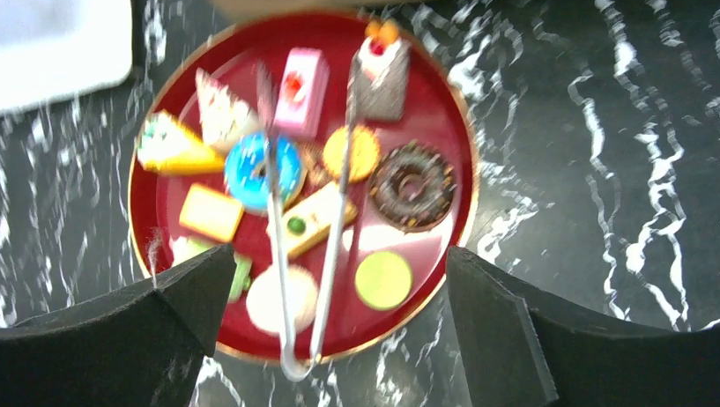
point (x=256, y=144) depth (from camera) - 0.322 m.
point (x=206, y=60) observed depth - 0.358 m.
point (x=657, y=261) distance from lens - 0.283 m.
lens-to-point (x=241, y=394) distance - 0.317 m.
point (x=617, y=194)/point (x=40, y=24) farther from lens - Point (x=40, y=24).
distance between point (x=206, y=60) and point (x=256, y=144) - 0.109 m.
